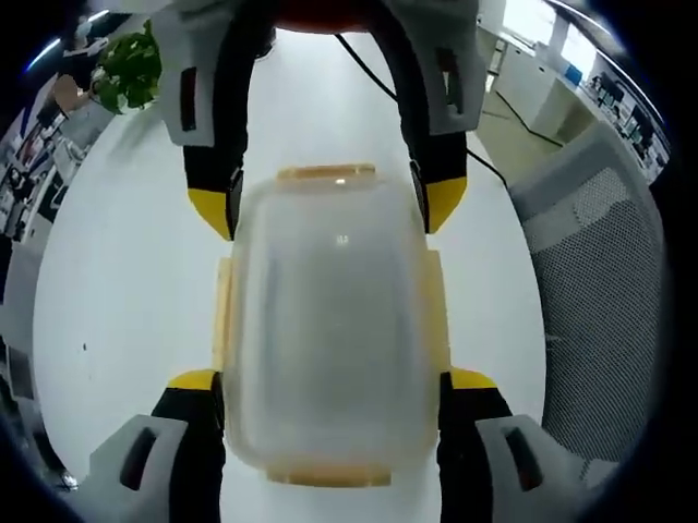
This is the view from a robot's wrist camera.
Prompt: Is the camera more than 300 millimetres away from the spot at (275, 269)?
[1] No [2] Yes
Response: 1

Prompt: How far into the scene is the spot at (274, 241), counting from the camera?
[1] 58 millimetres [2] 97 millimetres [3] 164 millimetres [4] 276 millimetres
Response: 3

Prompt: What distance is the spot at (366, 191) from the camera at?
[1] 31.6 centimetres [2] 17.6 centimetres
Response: 2

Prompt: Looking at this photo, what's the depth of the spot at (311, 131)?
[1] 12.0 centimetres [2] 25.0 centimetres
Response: 2

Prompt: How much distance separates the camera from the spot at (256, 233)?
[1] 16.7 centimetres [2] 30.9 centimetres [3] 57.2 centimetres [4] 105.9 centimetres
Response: 1

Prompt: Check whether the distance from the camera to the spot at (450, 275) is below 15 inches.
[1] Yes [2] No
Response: 1

